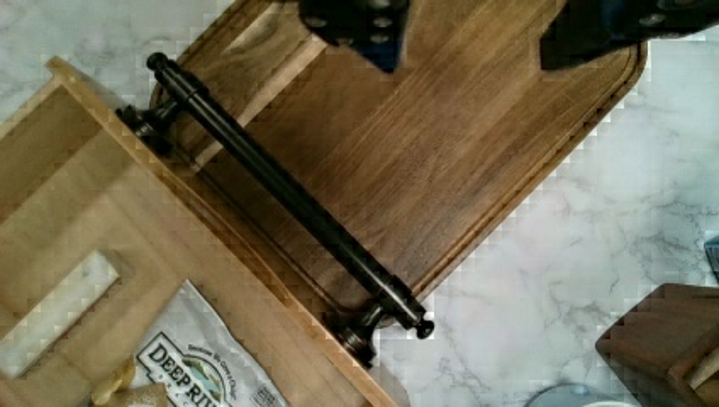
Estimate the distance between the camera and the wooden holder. ~14.9 in.
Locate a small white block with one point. (55,314)
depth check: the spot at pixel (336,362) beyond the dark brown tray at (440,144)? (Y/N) N.
